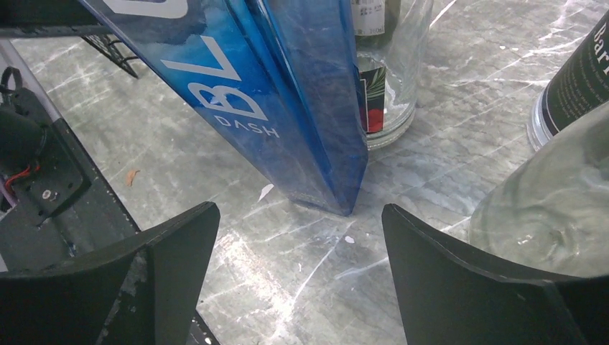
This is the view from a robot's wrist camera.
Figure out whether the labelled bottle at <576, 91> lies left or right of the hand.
Right
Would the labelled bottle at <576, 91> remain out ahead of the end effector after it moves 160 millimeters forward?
No
